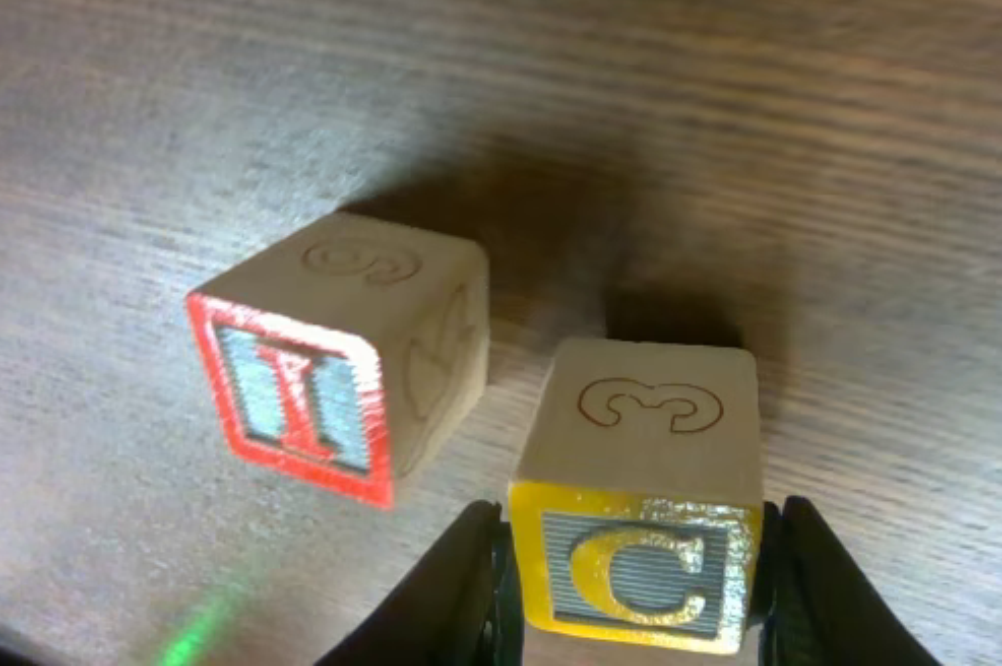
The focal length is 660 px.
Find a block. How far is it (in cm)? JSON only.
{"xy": [342, 323], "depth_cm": 8.4}
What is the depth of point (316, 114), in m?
0.104
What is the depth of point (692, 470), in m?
0.077
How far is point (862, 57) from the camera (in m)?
0.077
